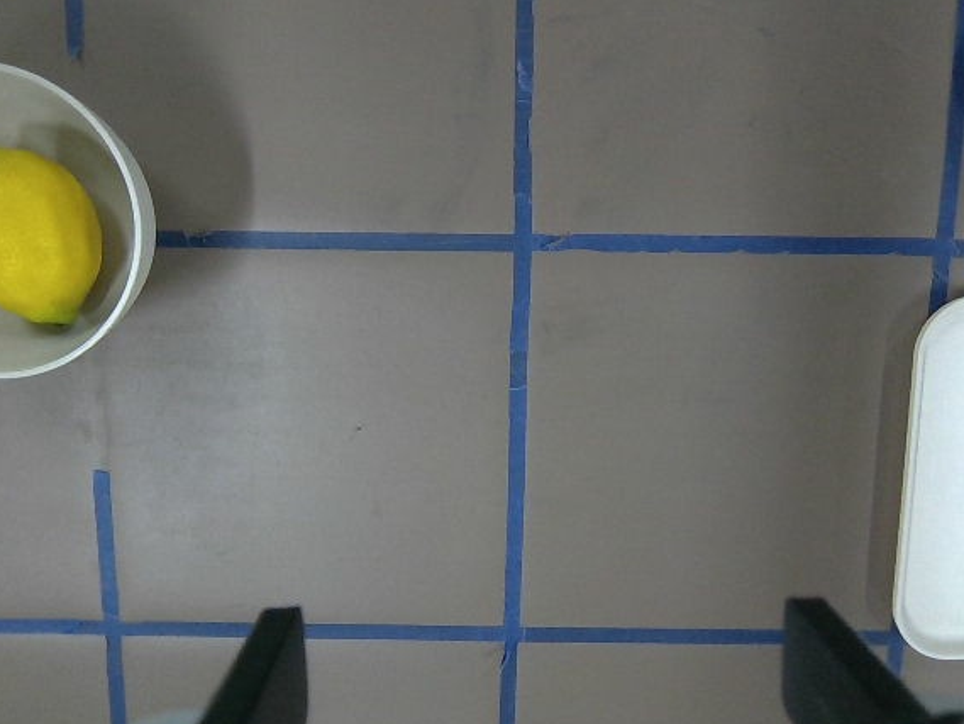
**Question:** does the tool need to go right to center on the lemon
[A] No
[B] Yes
**Answer:** [A] No

**Question:** tcp to the lemon along the approach axis, how far
[A] 1302 mm
[B] 419 mm
[C] 237 mm
[D] 738 mm
**Answer:** [C] 237 mm

